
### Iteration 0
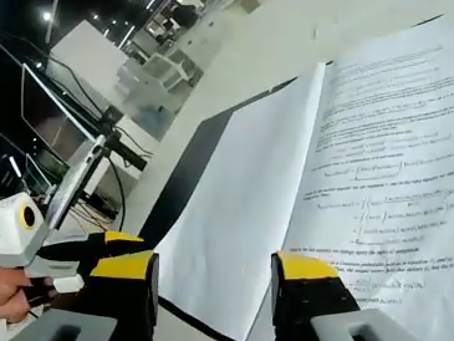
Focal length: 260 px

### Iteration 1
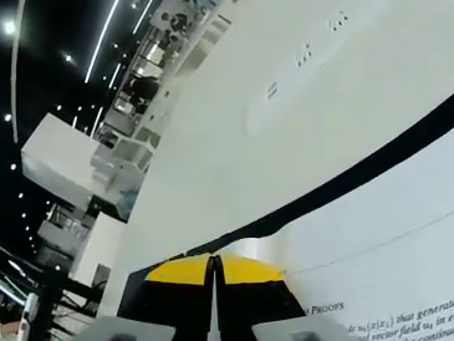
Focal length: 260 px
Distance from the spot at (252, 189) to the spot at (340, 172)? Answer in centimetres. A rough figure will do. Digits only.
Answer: 7
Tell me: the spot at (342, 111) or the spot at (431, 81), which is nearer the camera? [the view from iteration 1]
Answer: spot at (431, 81)
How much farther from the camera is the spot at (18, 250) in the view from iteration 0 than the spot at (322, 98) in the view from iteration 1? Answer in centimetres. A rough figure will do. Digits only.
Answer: 5
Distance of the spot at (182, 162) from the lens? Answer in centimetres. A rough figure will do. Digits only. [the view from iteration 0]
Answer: 46
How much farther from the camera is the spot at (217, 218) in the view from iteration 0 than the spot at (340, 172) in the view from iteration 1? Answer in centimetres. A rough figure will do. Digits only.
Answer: 17
